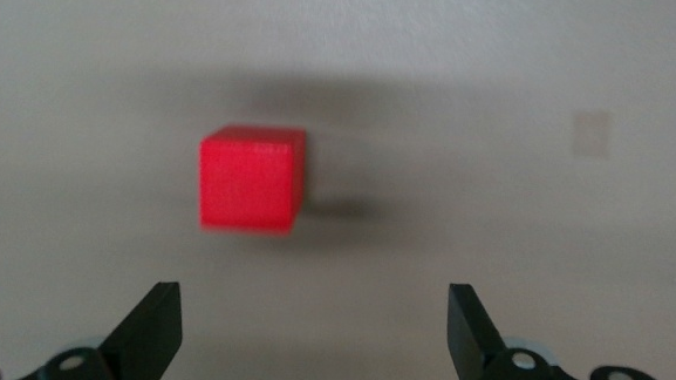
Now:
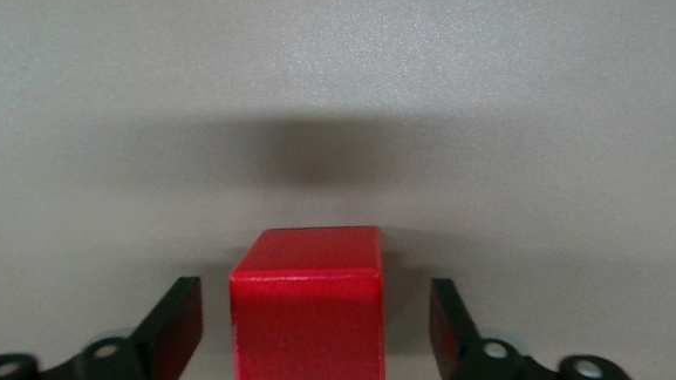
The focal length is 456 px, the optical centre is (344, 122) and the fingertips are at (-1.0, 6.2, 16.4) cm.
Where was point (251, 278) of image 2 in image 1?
[212, 144]
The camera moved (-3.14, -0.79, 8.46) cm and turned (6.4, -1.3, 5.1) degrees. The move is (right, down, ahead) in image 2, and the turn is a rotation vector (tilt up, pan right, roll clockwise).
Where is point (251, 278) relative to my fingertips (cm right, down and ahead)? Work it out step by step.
Same point in image 1: (212, 144)
Lens distortion: small
Without the rotation = (212, 144) rotated by (-6.4, 1.3, -5.1) degrees = (226, 207)
Shift in y = 207 − 278 = -71 px
Pixels from centre = 207 − 122 = 85 px
Depth = (focal length × move down − pixels from centre × move ahead) ÷ shift = (456 × (-0.79) − 85 × 8.46) ÷ (-71) = (-360.24 − 719.1) ÷ (-71) = -1079.34 ÷ (-71) = 15.2 cm
Right of the camera = (x − centre x) × depth ÷ focal length = (251 − 344) × 15.2 ÷ 456 = -3.1 cm
Down from the camera = (y − centre y) × depth ÷ focal length = (278 − 122) × 15.2 ÷ 456 = 5.2 cm
Offset = (right, down, depth) − fingertips = (-3.1, 5.2, 15.2) − (-1.0, 6.2, 16.4) = (-2.1, -1.0, -1.2) cm
Between the fingers? maybe
